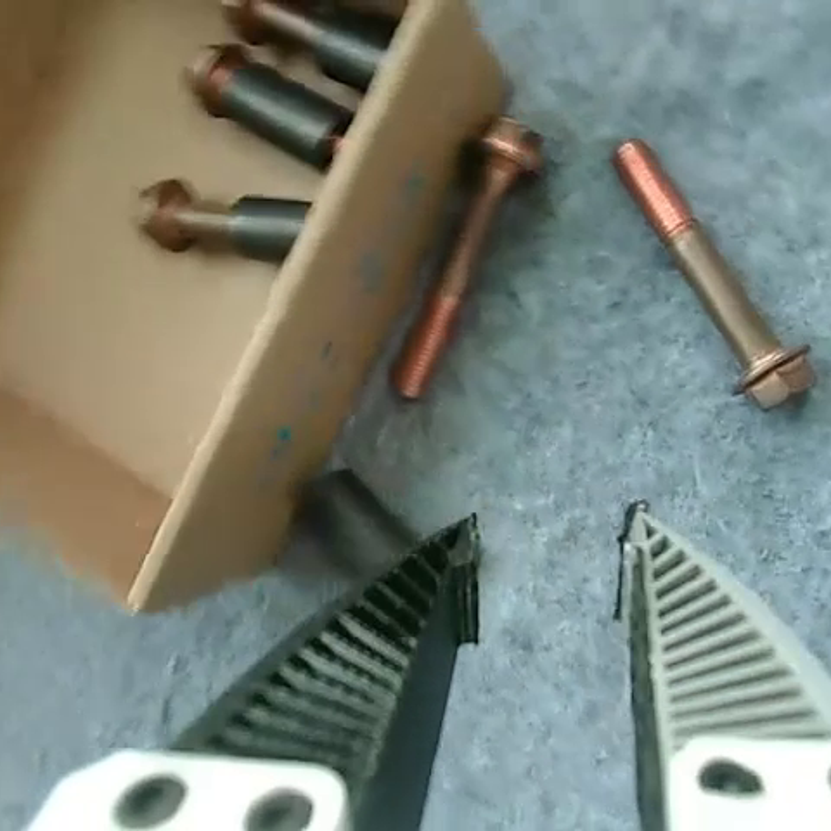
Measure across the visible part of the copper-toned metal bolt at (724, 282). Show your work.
True span ≈ 6.4 cm
Opposite edges: (665, 171), (787, 399)
Apparent span = √((787 - 665)² + (399 - 171)²) = 259 px
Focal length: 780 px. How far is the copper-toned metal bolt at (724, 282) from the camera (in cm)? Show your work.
Depth = focal length × true span / apparent span = 780 × 6.4 / 259 = 19.3 cm
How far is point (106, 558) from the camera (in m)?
0.190
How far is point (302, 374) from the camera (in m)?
0.187
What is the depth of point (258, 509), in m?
0.203
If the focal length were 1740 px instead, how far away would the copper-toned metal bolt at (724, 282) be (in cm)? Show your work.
Depth = focal length × true span / apparent span = 1740 × 6.4 / 259 = 43.0 cm
